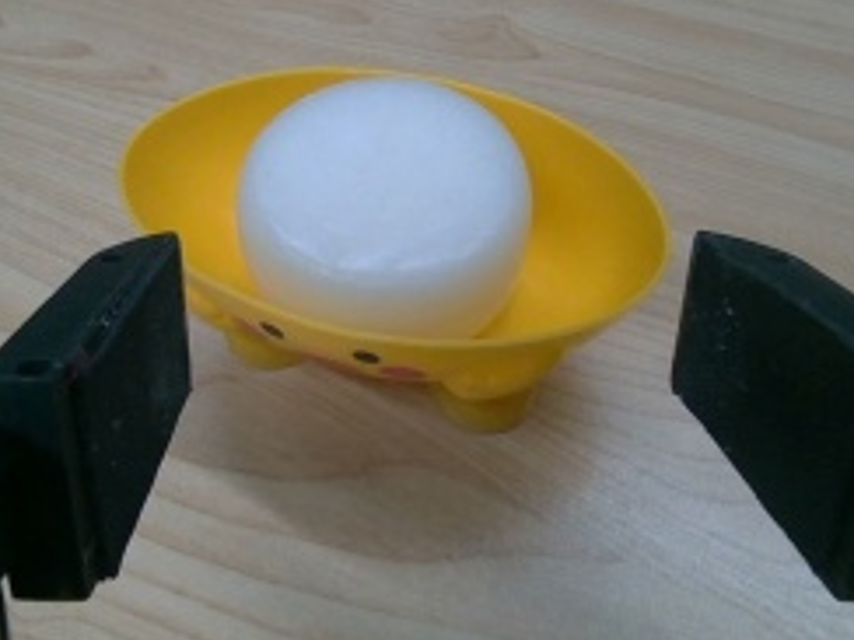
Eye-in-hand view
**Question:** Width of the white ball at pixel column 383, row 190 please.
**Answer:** It measures about 6.2 centimetres.

